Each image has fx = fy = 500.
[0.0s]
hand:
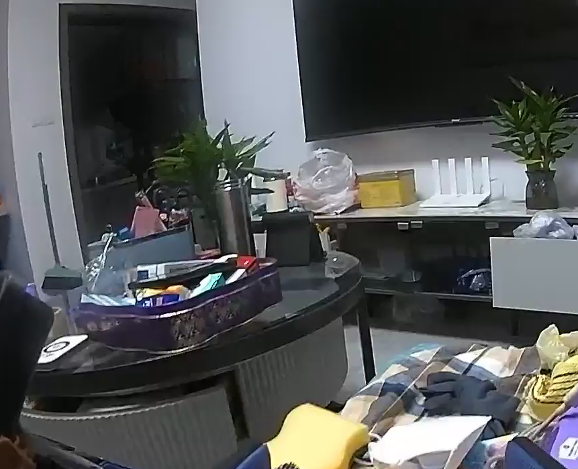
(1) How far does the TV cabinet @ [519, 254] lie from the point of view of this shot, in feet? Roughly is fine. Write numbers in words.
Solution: four feet
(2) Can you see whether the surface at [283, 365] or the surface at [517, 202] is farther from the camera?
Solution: the surface at [517, 202]
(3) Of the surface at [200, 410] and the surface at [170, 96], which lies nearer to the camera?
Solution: the surface at [200, 410]
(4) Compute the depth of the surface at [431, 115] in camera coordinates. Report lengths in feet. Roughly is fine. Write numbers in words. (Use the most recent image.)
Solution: six feet
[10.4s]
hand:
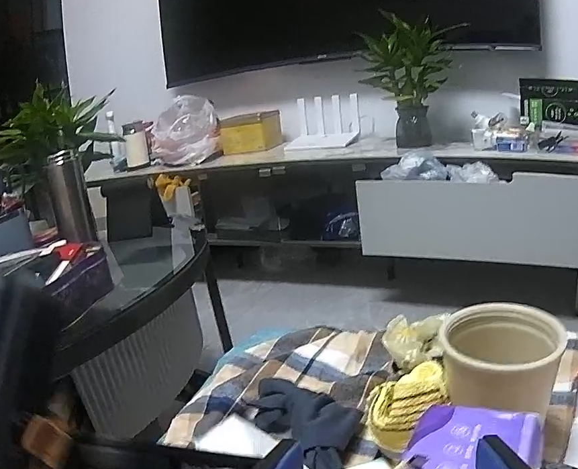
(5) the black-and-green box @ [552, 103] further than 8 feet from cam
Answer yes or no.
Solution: no
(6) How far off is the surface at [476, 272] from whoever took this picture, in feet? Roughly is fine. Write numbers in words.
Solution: five feet
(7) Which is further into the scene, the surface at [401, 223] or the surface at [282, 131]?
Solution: the surface at [282, 131]
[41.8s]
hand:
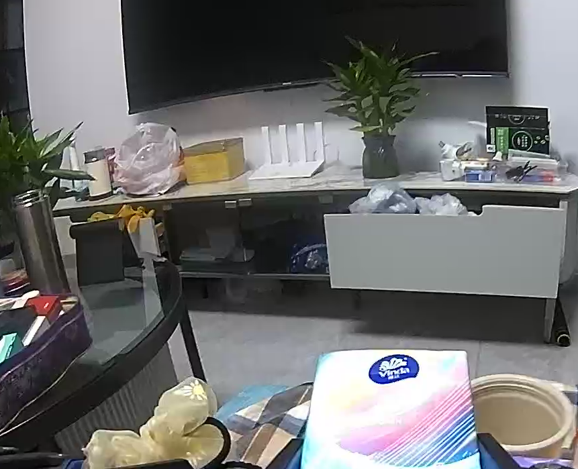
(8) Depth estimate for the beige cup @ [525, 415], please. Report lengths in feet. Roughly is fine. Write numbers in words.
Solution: one foot
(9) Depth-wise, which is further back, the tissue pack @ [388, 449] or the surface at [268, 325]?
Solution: the surface at [268, 325]
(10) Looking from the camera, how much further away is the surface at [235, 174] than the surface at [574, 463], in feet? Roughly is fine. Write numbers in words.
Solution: five feet
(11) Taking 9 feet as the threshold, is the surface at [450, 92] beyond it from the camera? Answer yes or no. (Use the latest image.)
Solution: no
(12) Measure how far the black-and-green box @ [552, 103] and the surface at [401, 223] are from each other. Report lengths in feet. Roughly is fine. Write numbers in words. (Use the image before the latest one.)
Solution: two feet
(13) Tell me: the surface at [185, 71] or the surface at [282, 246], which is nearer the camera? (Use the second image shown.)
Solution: the surface at [282, 246]
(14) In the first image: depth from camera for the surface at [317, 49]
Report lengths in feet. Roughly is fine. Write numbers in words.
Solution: seven feet
